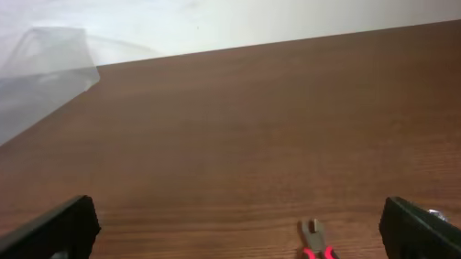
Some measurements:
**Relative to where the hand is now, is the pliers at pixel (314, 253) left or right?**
Right, as far as I can tell.

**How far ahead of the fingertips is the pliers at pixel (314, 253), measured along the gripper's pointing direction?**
0.097 m along the approach axis.

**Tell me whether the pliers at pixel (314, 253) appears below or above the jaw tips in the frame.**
In the frame, the pliers at pixel (314, 253) is below the jaw tips.

